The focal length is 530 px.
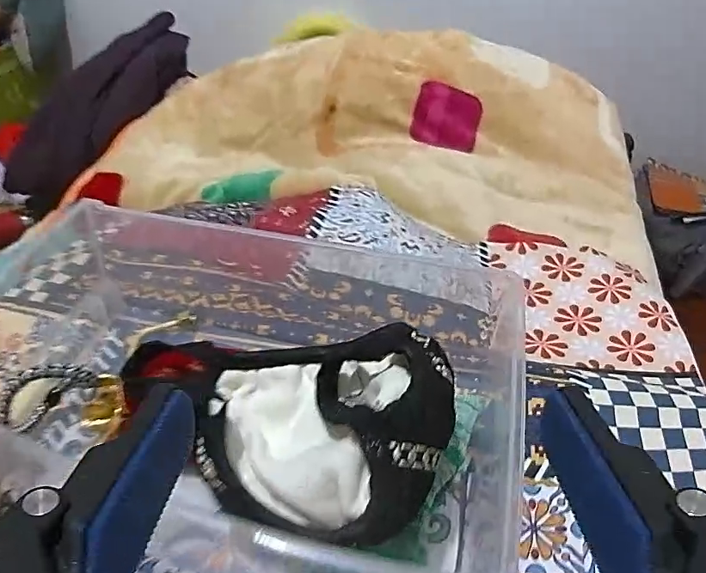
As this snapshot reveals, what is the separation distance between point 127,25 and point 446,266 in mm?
1634

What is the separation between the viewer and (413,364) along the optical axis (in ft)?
0.644

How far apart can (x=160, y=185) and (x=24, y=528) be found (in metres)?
0.605

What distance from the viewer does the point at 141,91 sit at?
0.789 meters

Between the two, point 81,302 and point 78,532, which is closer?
point 78,532

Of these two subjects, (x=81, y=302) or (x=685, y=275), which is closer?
(x=81, y=302)

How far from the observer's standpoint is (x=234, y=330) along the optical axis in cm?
31.8

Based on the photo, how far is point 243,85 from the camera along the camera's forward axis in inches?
27.72

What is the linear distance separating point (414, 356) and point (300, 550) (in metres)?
0.085

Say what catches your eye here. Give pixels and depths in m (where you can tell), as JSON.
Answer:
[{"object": "patterned bedspread", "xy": [586, 309], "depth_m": 0.426}, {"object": "clear plastic bin", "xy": [509, 378]}]

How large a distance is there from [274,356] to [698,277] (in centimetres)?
126.7

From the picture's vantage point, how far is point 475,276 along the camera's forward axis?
25.6 centimetres

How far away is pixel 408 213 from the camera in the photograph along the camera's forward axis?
52.4 cm

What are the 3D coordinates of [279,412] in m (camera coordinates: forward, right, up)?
(0.234, -0.033, -0.057)

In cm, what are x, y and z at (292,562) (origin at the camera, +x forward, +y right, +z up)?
(14.6, -1.9, -8.4)

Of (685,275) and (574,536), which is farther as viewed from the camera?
(685,275)

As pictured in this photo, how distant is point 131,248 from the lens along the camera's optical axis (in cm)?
30.1

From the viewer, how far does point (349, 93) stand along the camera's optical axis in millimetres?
646
